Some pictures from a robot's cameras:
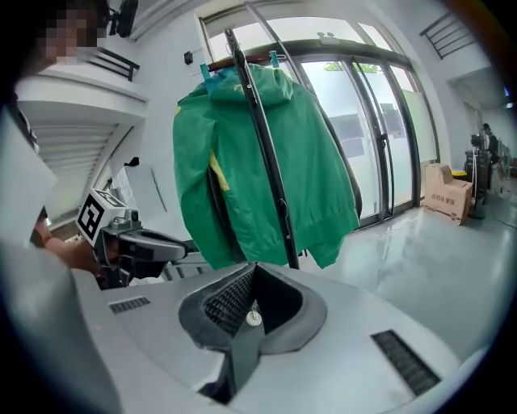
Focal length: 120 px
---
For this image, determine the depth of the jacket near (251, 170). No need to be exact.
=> about 13 inches
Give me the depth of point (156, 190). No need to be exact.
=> about 51 inches
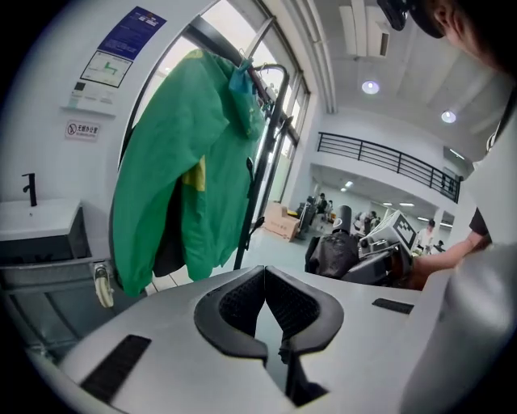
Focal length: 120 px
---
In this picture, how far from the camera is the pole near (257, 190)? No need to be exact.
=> about 13 inches
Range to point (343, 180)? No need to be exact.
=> about 166 inches
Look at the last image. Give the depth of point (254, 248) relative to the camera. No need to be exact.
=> about 79 inches
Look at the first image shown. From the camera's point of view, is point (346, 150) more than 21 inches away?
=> yep
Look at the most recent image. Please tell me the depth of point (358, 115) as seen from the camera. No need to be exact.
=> about 127 inches
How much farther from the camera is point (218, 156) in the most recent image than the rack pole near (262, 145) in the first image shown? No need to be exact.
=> 5 inches
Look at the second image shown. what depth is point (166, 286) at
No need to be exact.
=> about 31 inches
